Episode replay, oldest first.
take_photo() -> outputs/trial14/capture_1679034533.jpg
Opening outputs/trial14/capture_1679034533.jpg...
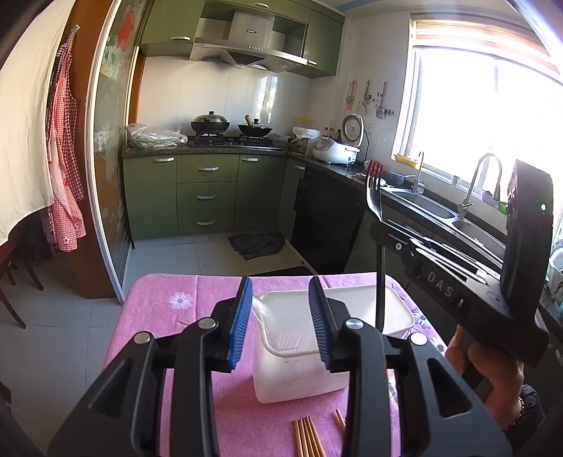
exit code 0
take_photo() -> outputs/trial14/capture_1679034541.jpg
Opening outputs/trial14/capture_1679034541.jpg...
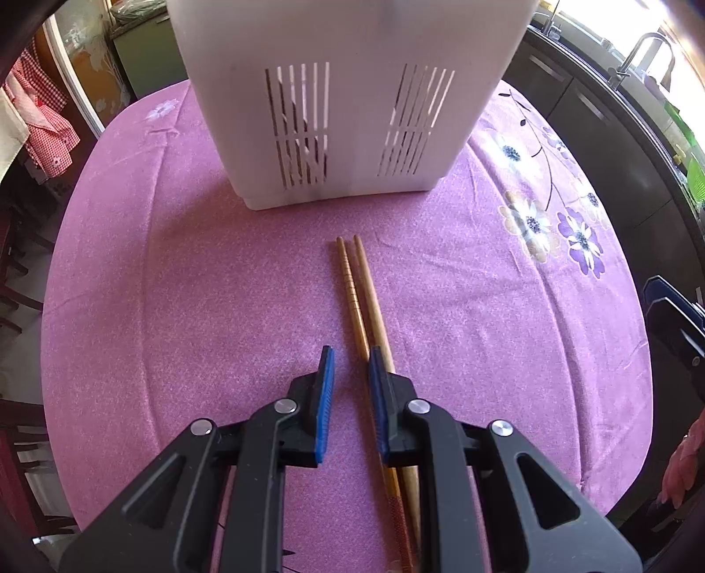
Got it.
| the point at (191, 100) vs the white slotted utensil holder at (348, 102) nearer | The white slotted utensil holder at (348, 102) |
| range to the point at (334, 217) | 16 centimetres |
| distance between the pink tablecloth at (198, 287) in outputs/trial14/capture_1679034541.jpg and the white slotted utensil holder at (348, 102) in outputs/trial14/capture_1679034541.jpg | 13 centimetres |
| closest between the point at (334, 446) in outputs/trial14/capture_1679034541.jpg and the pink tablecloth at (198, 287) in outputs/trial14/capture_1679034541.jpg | The point at (334, 446) in outputs/trial14/capture_1679034541.jpg |
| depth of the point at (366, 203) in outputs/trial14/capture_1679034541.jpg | 17 centimetres |
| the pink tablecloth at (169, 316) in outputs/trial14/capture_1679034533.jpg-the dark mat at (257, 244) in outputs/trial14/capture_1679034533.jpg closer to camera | The pink tablecloth |
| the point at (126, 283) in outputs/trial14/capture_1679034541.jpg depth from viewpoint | 14 centimetres |
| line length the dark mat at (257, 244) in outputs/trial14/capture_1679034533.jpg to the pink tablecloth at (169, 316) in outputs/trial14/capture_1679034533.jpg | 154 centimetres |
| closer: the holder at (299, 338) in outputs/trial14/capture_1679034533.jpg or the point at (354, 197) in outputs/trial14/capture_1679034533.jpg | The holder at (299, 338) in outputs/trial14/capture_1679034533.jpg |
